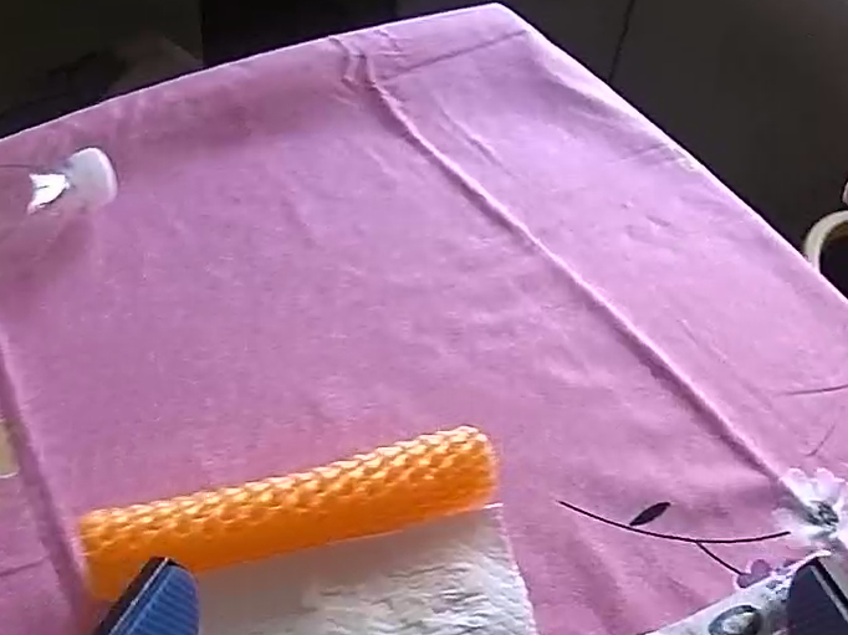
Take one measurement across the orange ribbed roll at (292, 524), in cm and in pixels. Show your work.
True size ≈ 2.5 cm
Opposite edges: (281, 476), (299, 551)
Size in the image = √((299 − 281)² + (551 − 476)²) = 77 px
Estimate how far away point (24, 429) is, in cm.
28.9
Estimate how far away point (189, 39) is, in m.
1.611
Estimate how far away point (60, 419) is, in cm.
29.6
